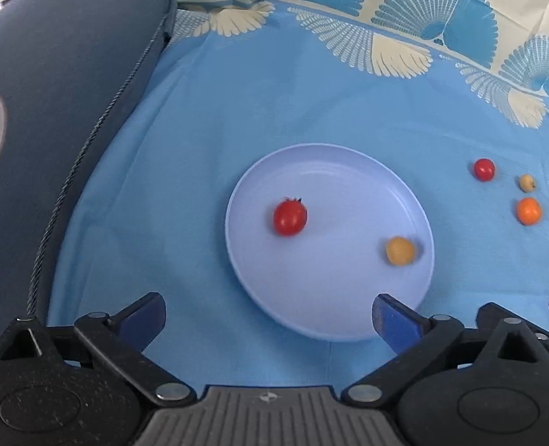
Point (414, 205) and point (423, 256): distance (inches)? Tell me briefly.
Straight line: 2.1 in.

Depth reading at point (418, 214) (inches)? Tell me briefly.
Close to 12.1 in.

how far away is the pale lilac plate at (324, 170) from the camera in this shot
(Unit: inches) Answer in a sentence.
It's about 13.0 in away.

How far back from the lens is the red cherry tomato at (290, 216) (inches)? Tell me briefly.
11.2 in from the camera.

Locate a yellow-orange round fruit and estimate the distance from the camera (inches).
(400, 250), 11.2 in

